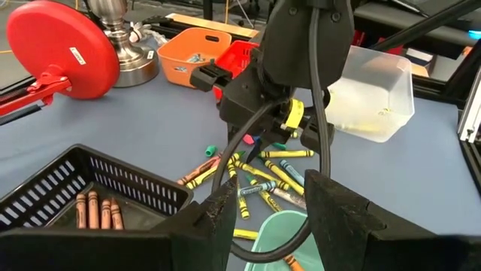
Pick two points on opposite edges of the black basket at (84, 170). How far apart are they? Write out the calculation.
Physical size ≈ 15.4 cm
Opposite edges: (17, 188), (182, 186)
Size in pixels = √((182 - 17)² + (188 - 186)²) = 165 px
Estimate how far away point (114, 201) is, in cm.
27.6
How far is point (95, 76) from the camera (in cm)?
37.5
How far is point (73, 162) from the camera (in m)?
0.27
